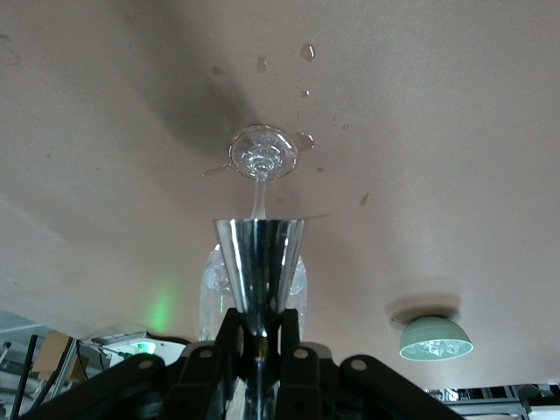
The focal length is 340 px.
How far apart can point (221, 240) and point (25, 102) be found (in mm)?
270

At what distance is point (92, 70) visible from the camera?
0.877 feet

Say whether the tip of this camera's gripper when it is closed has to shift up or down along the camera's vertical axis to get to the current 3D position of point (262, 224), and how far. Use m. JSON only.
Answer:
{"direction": "up", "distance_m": 0.058}

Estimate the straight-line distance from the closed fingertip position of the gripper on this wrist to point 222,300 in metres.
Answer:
0.071

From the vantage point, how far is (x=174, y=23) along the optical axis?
0.239 metres

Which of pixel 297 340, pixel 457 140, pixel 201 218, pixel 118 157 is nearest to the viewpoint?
pixel 297 340

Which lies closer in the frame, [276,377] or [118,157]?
[276,377]

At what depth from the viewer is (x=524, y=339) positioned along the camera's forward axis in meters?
0.763

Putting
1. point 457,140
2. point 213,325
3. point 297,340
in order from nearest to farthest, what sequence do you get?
point 297,340, point 213,325, point 457,140

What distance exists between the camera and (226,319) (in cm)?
14.9

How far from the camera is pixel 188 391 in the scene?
92mm

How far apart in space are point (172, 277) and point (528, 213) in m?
0.502

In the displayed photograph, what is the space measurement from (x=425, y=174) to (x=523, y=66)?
0.407ft

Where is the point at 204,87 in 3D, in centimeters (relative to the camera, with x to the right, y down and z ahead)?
(-6.5, -10.4, 27.8)

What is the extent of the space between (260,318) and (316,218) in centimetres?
28.5

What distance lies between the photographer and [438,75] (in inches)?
10.54

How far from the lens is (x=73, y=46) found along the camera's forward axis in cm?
25.3

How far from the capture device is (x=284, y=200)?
39.1cm

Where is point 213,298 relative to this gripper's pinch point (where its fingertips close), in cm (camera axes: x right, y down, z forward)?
(-3.7, -0.3, 7.0)

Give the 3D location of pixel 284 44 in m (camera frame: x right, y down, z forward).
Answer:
(0.001, -0.126, 0.250)

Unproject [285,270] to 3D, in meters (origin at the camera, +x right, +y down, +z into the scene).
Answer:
(0.001, 0.023, 0.137)

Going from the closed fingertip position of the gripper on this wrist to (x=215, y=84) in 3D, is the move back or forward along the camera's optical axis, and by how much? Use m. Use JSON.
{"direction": "forward", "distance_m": 0.112}

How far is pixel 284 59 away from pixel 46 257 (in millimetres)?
462

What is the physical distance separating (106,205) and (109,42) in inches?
8.16

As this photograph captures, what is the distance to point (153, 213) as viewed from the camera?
412 mm

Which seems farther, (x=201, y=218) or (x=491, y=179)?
(x=201, y=218)

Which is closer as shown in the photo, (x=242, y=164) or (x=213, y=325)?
(x=213, y=325)
